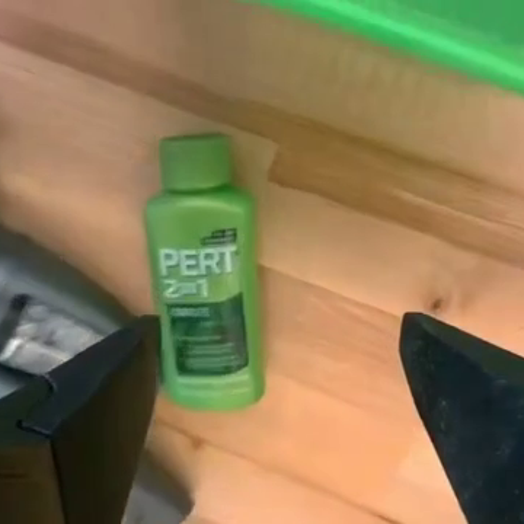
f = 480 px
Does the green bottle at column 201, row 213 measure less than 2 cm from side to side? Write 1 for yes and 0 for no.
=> 0
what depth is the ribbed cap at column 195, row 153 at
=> ~14.6 cm
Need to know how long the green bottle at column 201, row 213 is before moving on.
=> ~9.3 cm
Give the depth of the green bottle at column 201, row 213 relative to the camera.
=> ~14.5 cm
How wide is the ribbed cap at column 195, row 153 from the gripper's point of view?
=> ~2.1 cm
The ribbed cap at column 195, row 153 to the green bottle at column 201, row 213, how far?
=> ~1.9 cm
